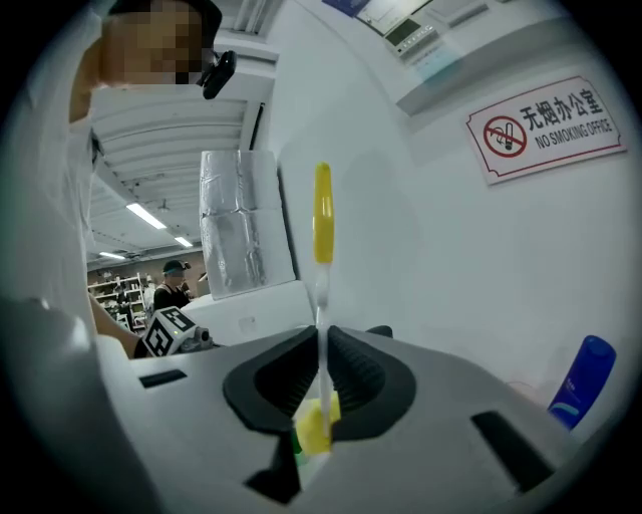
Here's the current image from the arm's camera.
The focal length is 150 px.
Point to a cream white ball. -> I don't see the cream white ball anywhere in the frame.
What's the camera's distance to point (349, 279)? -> The distance from the camera to point (349, 279) is 411 mm.
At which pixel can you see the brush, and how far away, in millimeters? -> (323, 216), 117 mm
